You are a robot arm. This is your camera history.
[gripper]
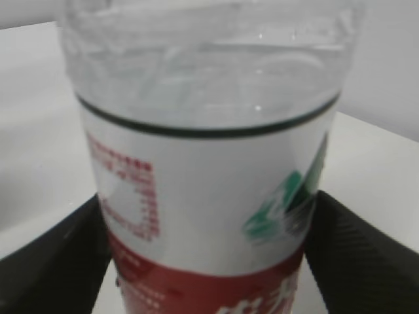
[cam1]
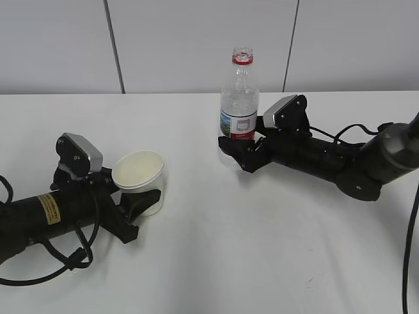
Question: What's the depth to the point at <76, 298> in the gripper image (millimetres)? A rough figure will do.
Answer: Roughly 91 mm from the viewpoint.

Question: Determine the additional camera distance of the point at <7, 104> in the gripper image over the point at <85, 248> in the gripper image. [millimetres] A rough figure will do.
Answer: The point at <7, 104> in the gripper image sits 262 mm further back.

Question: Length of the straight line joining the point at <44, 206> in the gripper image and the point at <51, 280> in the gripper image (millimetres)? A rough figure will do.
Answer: I get 163 mm.

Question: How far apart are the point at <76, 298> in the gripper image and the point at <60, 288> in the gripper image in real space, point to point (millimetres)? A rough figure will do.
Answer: Close to 12 mm.

